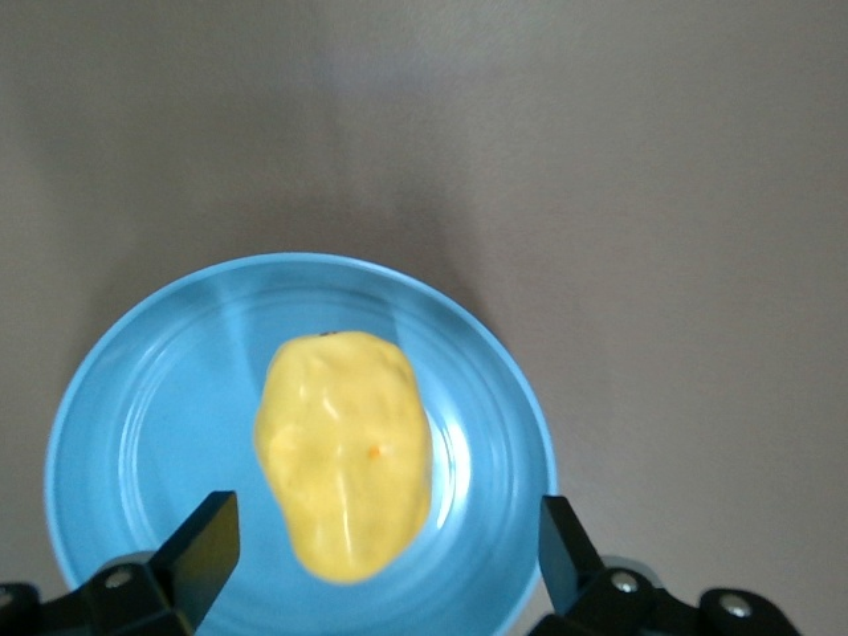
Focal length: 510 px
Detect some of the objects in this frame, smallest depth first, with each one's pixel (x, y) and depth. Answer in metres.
yellow potato: [343, 441], 0.163 m
blue plastic plate: [157, 418], 0.211 m

